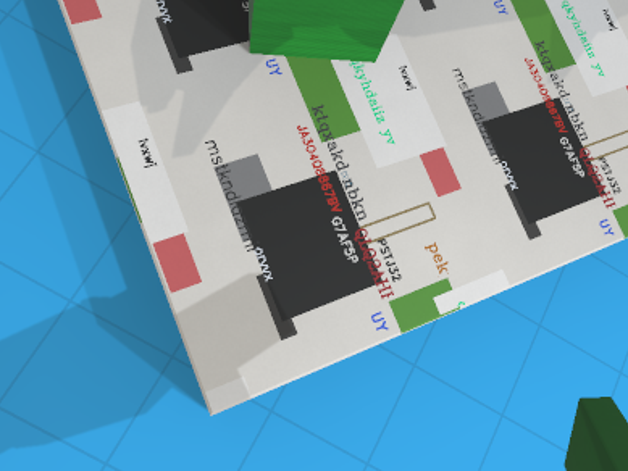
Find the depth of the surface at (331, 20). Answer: Roughly 17.0 cm from the viewpoint.
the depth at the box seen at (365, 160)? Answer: About 18.3 cm.
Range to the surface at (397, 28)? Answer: Somewhere near 19.6 cm.
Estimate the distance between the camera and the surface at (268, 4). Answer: Roughly 16.3 cm from the viewpoint.
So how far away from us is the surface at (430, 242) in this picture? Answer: Approximately 18.0 cm.
